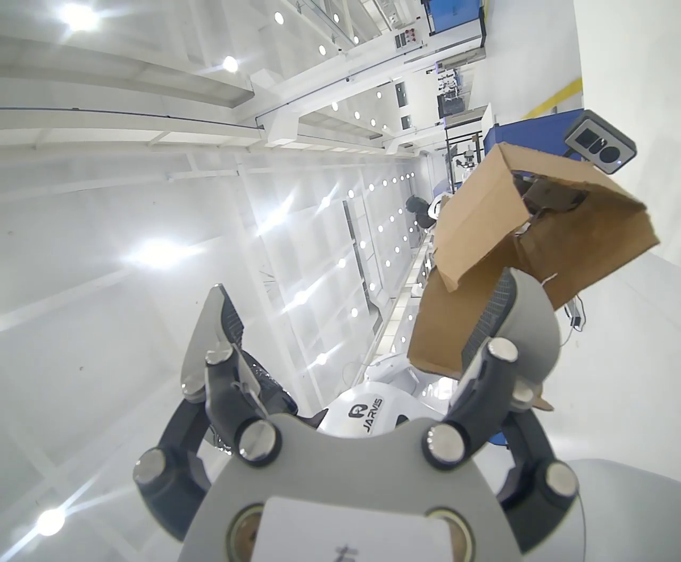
What distance separates the point at 237,201 from the camera in meters? Answer: 4.30 m.
Could you figure out which of the point at 564,368 and the point at 444,426 is farther away? Answer: The point at 564,368.
Less than 2 m between the lens and the point at 177,349? True or false? Answer: False.
Work out how far the point at 199,262 is from the camera's viewpoint. [meters] Answer: 3.75 m.
distance from the point at 196,154 to the point at 169,46 in meters? Answer: 1.40 m.
